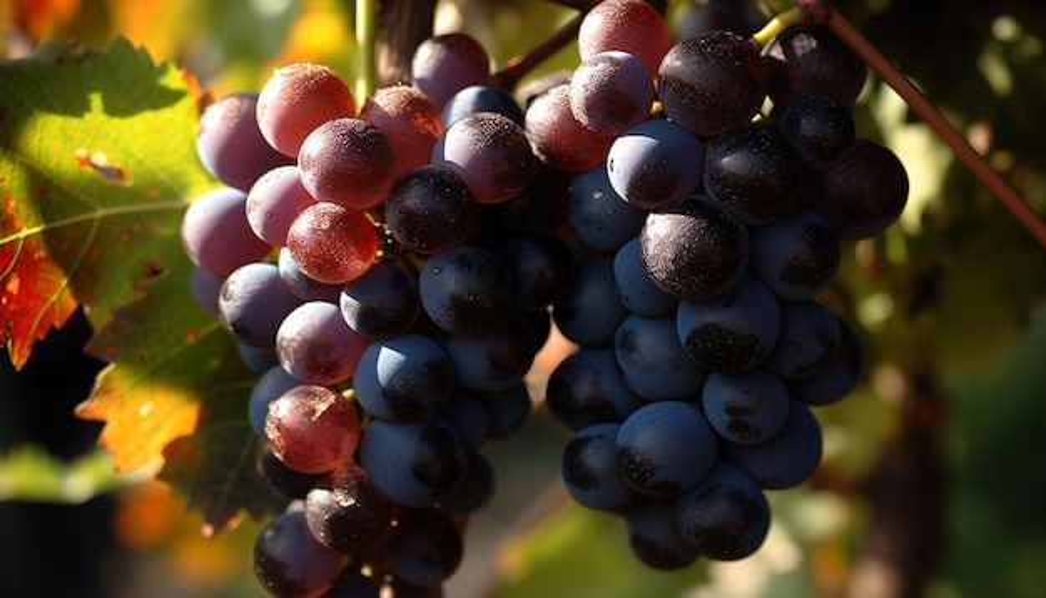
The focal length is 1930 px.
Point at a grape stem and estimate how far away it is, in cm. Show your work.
Location: (537, 54)
Edge pixels: (497, 84), (583, 17)
Size in the image = √((583 − 497)² + (84 − 17)²) = 109 px
Physical size ≈ 2.0 cm
Depth = focal length × physical size / size in the image = 1930 × 2.0 / 109 = 35.4 cm
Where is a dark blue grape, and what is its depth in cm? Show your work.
Location: (694, 249)
Edge pixels: (640, 236), (747, 261)
Size in the image = √((747 − 640)² + (261 − 236)²) = 110 px
Physical size ≈ 1.7 cm
Depth = focal length × physical size / size in the image = 1930 × 1.7 / 110 = 29.8 cm
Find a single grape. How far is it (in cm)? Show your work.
Location: (712, 82)
Edge pixels: (662, 102), (762, 62)
Size in the image = √((762 − 662)² + (102 − 62)²) = 108 px
Physical size ≈ 1.7 cm
Depth = focal length × physical size / size in the image = 1930 × 1.7 / 108 = 30.4 cm
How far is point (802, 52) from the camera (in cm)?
31.8
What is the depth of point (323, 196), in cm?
30.9
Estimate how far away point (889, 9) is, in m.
0.419
